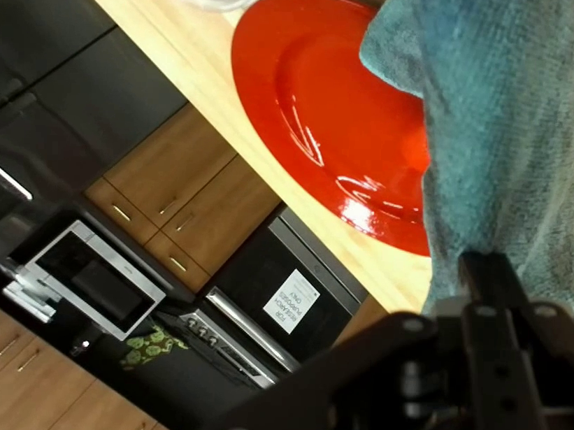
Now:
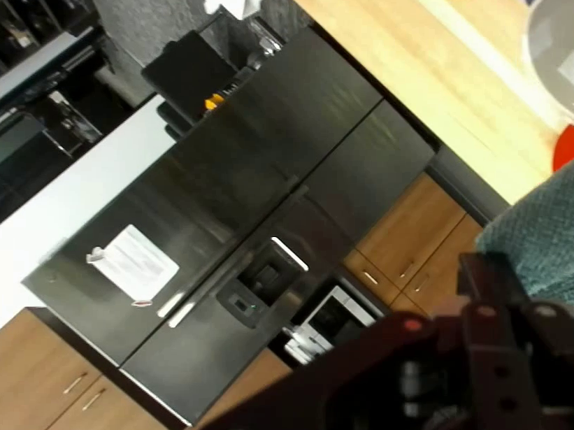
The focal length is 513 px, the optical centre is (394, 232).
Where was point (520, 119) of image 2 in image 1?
[201, 14]
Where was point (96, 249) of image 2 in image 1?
out of view
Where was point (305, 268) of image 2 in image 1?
[29, 196]
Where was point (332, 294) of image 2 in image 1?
[71, 230]
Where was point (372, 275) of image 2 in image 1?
[123, 209]
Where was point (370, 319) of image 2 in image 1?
[122, 261]
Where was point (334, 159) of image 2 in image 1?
[79, 66]
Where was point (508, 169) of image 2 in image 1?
[203, 81]
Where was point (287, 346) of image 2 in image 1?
[7, 289]
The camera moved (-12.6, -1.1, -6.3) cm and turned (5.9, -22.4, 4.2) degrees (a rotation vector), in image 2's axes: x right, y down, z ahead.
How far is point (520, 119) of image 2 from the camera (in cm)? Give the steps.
Match in image 1: (201, 14)
Lens distortion: small
With the camera's turn undone = (201, 14) rotated by (-5.9, 22.4, -4.2) degrees = (401, 93)
Shift in x = 401 - 520 = -119 px
Pixels from centre = 401 - 394 = 7 px
Depth = (focal length * move right - pixels from centre * move ahead) / shift = (513 * (-12.6) - 7 * (-6.3)) / (-119) = (-6463.8 - (-44.1)) / (-119) = -6419.7 / (-119) = 53.9 cm
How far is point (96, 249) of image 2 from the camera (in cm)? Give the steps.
Match in image 1: out of view, so can't triangulate
Estimated depth ≈ 230.9 cm
